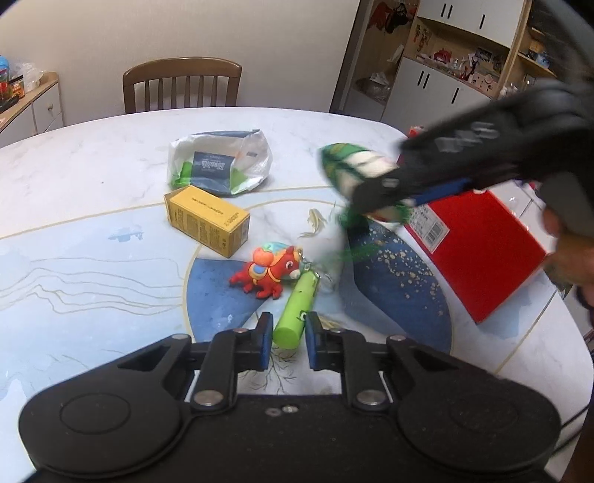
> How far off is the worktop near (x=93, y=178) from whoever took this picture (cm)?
27.4 centimeters.
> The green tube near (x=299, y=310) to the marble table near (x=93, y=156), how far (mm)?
367 millimeters.
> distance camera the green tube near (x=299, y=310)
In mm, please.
160 millimeters.
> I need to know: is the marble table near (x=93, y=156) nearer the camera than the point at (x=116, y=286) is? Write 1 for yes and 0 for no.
0
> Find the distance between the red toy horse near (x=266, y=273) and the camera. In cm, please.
20.4 centimeters.
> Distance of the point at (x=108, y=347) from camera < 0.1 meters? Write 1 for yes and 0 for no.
0
